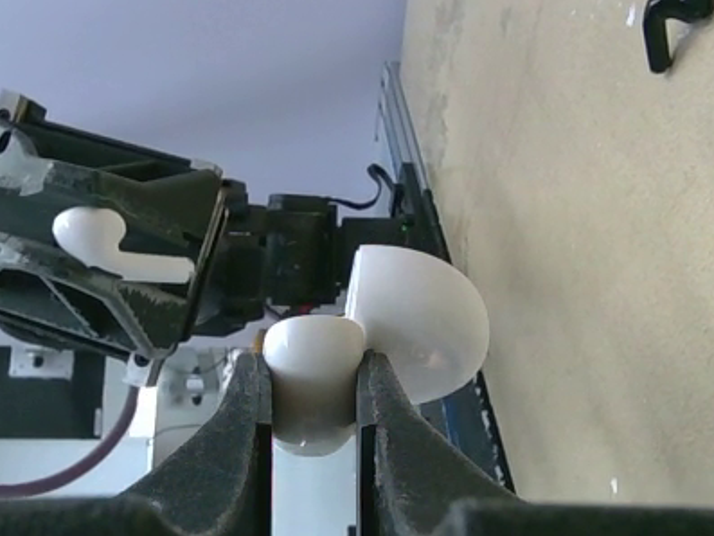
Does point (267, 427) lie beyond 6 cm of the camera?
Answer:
yep
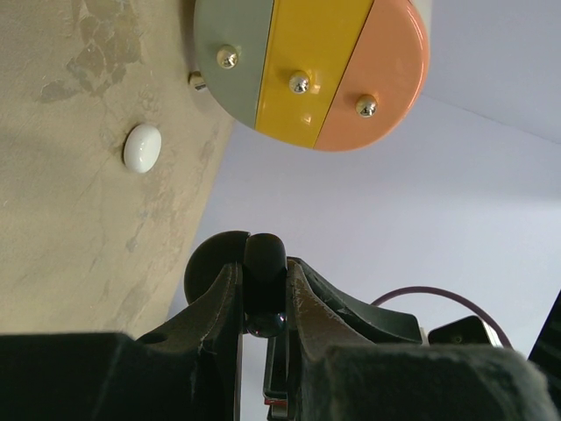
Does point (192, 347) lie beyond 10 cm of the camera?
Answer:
nope
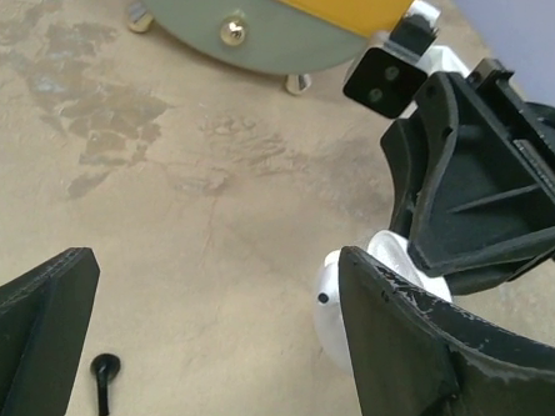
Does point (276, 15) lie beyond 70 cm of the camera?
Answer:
nope
